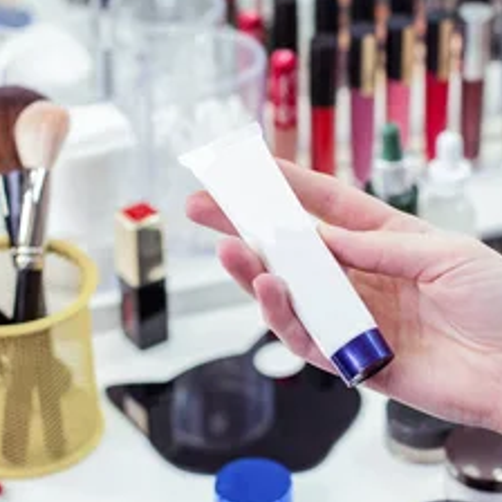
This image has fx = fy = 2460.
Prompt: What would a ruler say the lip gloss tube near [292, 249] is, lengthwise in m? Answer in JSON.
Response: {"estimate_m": 0.116}

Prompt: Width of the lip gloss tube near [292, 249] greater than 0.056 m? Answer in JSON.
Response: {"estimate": false}

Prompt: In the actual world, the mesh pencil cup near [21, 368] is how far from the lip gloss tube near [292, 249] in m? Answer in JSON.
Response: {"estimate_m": 0.162}

